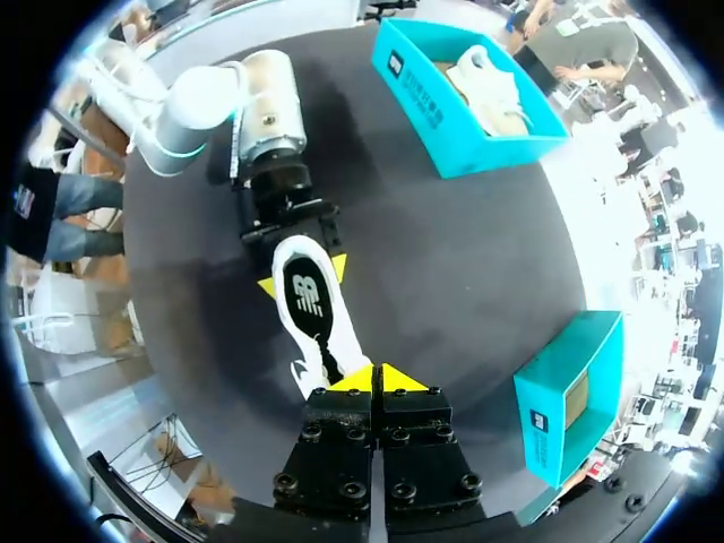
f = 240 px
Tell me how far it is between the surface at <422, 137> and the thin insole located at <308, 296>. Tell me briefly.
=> 0.351 m
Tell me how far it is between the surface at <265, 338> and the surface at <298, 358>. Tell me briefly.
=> 0.058 m
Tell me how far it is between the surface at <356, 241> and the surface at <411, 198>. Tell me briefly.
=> 0.120 m
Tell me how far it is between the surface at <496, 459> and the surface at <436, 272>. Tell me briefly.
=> 0.477 m
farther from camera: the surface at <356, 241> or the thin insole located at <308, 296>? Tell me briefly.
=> The surface at <356, 241>, I'd say.
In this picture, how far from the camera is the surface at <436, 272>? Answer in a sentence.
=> The surface at <436, 272> sits about 0.383 m away.
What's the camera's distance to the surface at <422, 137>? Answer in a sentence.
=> I'd say 0.389 m.
